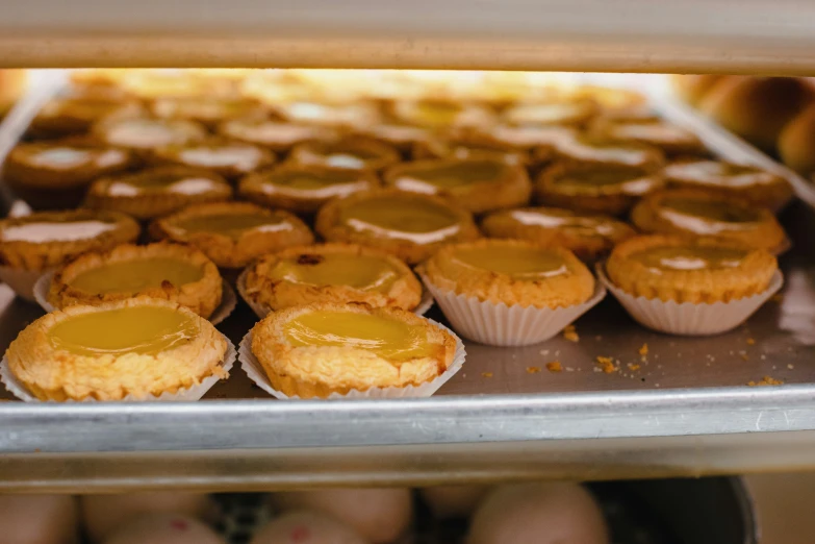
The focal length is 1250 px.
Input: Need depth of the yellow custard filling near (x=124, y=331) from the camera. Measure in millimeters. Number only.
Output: 445
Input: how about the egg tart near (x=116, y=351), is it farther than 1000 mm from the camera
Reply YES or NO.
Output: NO
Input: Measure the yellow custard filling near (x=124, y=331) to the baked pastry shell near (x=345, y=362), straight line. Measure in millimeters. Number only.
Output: 80
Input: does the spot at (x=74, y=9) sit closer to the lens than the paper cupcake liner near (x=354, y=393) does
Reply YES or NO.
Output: YES
